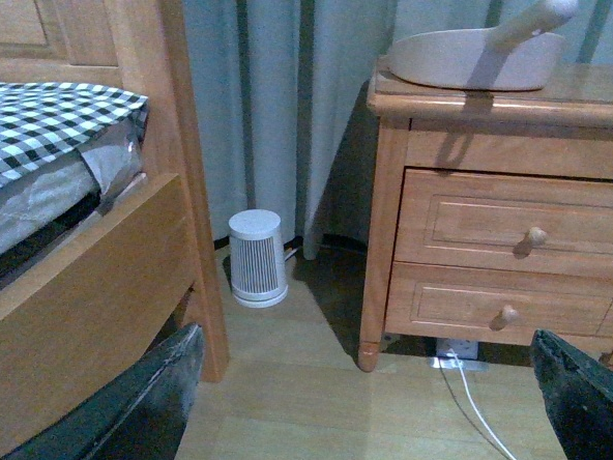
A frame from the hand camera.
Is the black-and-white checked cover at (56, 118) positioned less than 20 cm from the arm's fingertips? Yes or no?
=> No.
